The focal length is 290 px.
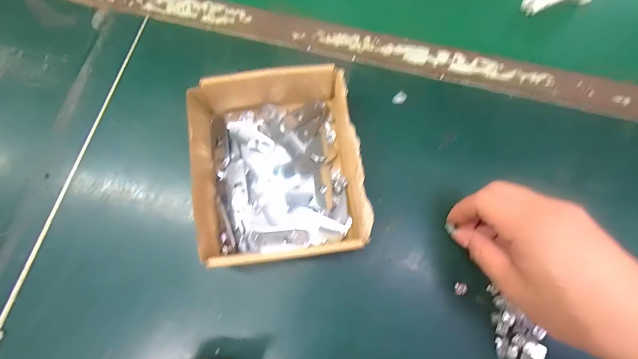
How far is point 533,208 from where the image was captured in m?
0.21

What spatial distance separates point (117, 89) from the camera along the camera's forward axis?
0.32 m

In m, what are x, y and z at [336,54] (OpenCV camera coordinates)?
(0.020, -0.146, 0.338)

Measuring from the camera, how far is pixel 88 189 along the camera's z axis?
0.959 ft

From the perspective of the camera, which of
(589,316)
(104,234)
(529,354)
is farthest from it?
(104,234)

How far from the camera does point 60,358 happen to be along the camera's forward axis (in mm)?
255

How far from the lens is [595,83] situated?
1.055 ft

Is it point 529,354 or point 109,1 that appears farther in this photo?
point 109,1

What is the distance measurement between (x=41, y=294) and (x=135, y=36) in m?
0.29

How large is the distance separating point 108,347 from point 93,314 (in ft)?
0.11

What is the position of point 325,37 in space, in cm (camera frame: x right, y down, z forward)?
(0.8, -16.7, 34.2)

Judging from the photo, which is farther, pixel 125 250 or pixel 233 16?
pixel 233 16

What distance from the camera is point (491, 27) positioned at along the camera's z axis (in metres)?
1.01

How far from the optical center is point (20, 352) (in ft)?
0.83

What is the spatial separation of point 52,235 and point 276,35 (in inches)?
12.40

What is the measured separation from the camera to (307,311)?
12.13 inches

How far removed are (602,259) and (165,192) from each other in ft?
1.17

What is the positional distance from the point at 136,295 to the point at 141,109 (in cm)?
19.8

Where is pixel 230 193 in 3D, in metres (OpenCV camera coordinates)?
(-0.085, 0.013, 0.278)

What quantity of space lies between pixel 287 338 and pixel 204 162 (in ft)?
0.64

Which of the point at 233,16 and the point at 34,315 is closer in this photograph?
the point at 34,315

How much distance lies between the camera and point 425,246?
0.31m

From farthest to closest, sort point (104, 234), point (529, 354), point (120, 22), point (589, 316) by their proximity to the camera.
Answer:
point (120, 22) → point (104, 234) → point (529, 354) → point (589, 316)
